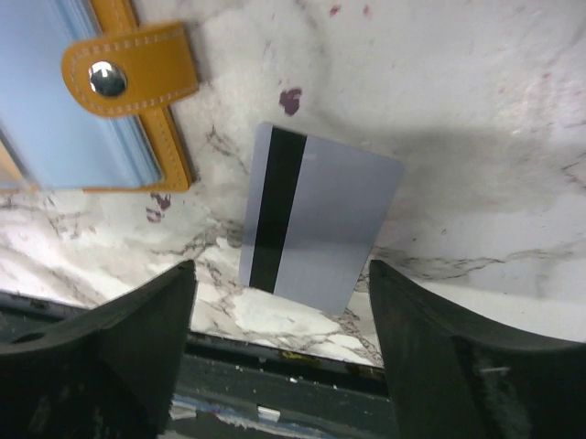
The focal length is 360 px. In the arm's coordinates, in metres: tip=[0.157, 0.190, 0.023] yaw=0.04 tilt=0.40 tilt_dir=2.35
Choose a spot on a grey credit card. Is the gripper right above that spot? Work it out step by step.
Grey credit card: pixel (320, 220)
Where the gripper would land: (290, 250)
Offset right in the picture ≈ 0.014 m
Offset up in the picture ≈ 0.017 m
Picture right, in the arm's axes = (cos(yaw), sin(yaw)) = (cos(0.04), sin(0.04)) = (0.999, 0.040)
Picture up, in the arm's axes = (-sin(yaw), cos(yaw)) = (-0.040, 0.999)
Move = offset right · picture right + offset up · picture up = 0.014 · (0.999, 0.040) + 0.017 · (-0.040, 0.999) = (0.013, 0.018) m
Target = tip + move = (0.157, 0.190) + (0.013, 0.018) = (0.170, 0.208) m
Distance to move = √(0.013² + 0.018²) = 0.022 m
Lined up (within 0.02 m)? 0.022 ≥ 0.02, so no
